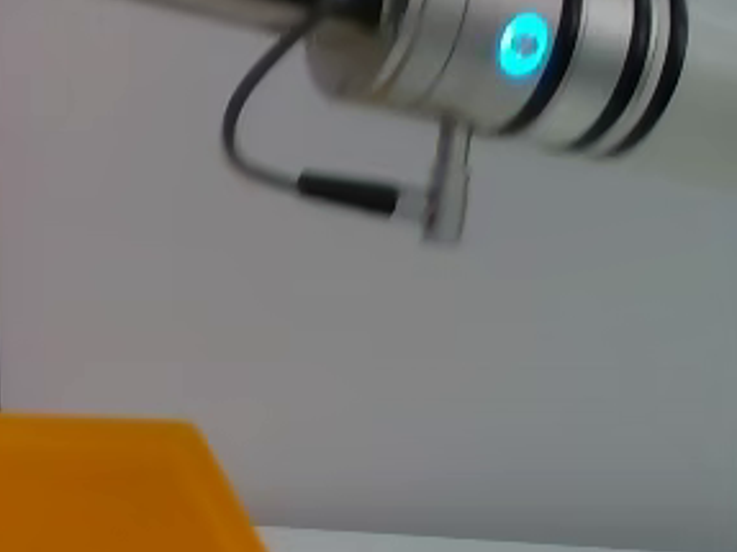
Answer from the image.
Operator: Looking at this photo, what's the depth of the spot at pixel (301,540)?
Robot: About 783 mm
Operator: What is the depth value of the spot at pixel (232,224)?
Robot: About 833 mm
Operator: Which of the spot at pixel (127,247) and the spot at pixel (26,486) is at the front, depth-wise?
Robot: The spot at pixel (26,486)
